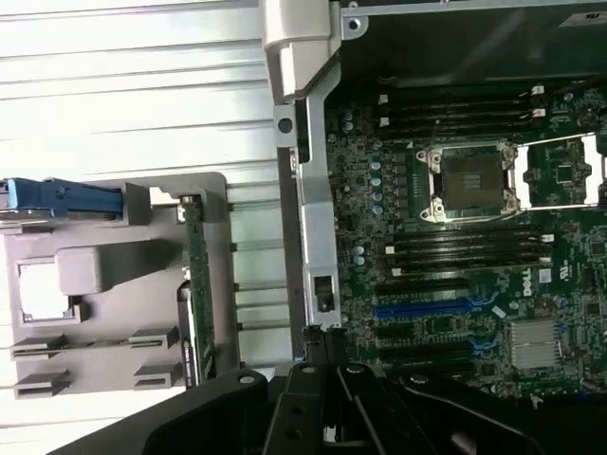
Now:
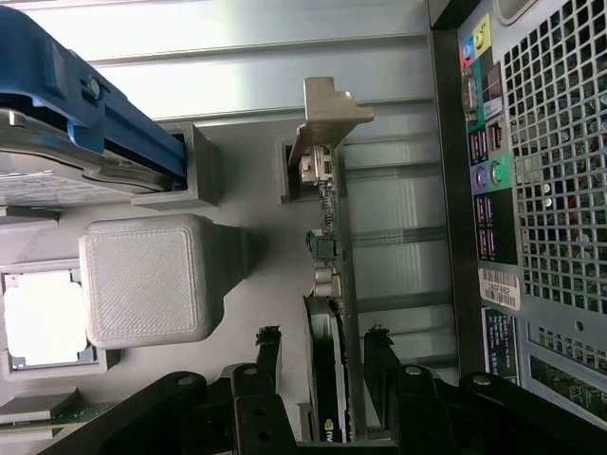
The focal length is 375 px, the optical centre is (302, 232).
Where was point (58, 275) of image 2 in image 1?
[48, 266]
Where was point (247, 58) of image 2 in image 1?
[167, 133]
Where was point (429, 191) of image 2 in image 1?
[279, 218]
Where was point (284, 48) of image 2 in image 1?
[190, 127]
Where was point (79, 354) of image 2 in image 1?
[64, 312]
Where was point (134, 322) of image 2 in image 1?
[74, 286]
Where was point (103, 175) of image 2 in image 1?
[71, 219]
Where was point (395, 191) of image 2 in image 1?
[258, 217]
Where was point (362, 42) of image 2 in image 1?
[239, 123]
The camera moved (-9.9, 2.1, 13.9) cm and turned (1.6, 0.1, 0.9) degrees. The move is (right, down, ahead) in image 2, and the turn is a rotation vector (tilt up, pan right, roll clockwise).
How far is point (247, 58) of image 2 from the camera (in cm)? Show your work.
In image 1: (167, 133)
Lens distortion: small
Corrected for the turn = (167, 133) rotated by (-1.6, -0.1, -0.9) degrees = (166, 146)
Shift in y = 146 − 58 = 88 px
Pixels from centre = 146 − 232 = -86 px
Depth = (focal length × move down − pixels from centre × move ahead) / shift = (375 × 2.1 − (-86) × 13.9) / 88 = (787.5 − (-1195.4)) / 88 = 1982.9 / 88 = 22.5 cm
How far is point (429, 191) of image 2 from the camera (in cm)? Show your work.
In image 1: (279, 218)
Lens distortion: small
Corrected for the turn = (279, 218) rotated by (-1.6, -0.1, -0.9) degrees = (278, 229)
Shift in x = 278 − 429 = -151 px
Pixels from centre = 278 − 302 = -24 px
Depth = (focal length × move right − pixels from centre × move ahead) / shift = (375 × (-9.9) − (-24) × 13.9) / (-151) = (-3712.5 − (-333.6)) / (-151) = -3378.9 / (-151) = 22.4 cm
